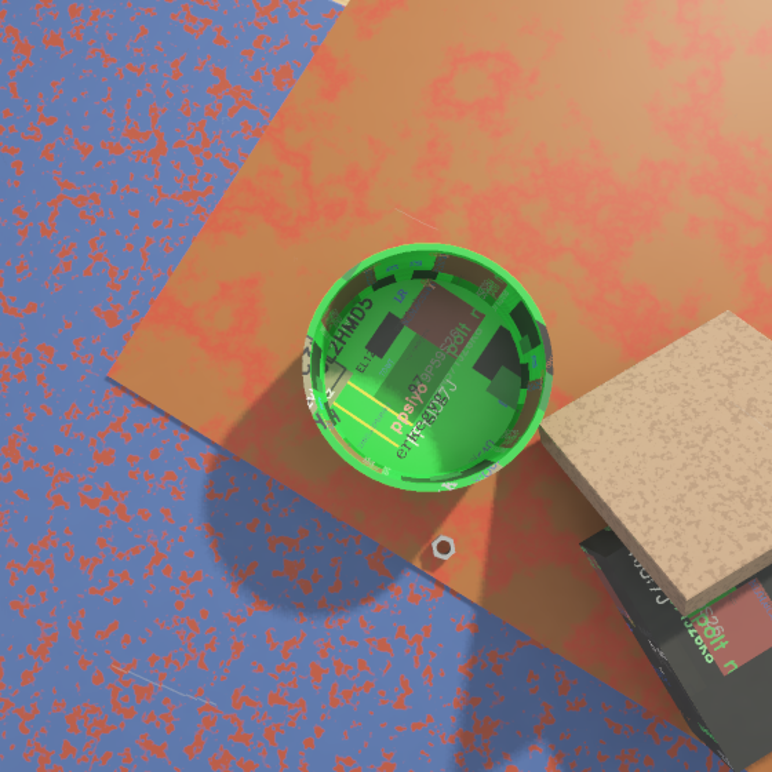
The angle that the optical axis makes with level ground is 85°.
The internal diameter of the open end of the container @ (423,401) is 9.4 cm.
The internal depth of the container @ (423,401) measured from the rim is 3.7 cm.
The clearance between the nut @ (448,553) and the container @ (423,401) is 2.4 cm.
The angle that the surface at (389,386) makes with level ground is 0°.
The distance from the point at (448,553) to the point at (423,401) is 6.9 cm.
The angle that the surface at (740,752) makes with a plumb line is 90°.
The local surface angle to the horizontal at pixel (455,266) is 88°.
